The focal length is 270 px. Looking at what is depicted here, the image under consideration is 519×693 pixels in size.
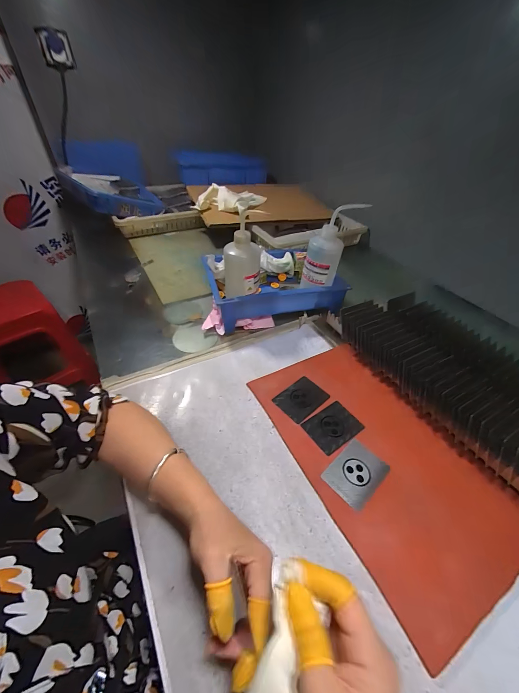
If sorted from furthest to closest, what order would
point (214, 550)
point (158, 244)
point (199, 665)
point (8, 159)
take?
point (8, 159) → point (158, 244) → point (199, 665) → point (214, 550)

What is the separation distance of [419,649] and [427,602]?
1.58 inches

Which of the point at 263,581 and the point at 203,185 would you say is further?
the point at 203,185

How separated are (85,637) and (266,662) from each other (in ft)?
0.378

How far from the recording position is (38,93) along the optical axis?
1024mm

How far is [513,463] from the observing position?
364 millimetres

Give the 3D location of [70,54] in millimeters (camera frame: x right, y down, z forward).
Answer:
(-705, -1086, 1021)

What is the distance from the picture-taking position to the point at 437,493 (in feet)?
1.221

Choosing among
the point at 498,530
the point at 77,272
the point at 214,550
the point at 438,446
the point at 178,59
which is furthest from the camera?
the point at 77,272

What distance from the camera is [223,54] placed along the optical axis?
38.0 centimetres

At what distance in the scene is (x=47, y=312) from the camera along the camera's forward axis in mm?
1145

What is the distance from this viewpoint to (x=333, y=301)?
63.2 centimetres

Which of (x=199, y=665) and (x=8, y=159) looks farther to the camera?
(x=8, y=159)

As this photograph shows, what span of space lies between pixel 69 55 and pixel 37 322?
101.4 centimetres

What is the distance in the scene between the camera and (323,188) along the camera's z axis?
4.328ft

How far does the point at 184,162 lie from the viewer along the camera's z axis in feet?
3.840

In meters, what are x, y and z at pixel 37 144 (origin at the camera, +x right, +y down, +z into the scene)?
(-0.915, -0.833, 1.133)

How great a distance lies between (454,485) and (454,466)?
0.031 meters

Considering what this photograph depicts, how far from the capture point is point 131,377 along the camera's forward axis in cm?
50.2

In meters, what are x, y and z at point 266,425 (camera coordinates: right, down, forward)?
(0.011, 0.126, 0.441)

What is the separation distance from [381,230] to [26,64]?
4.608 feet

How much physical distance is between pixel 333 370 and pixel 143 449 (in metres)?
0.366

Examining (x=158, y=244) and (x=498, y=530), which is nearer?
(x=498, y=530)
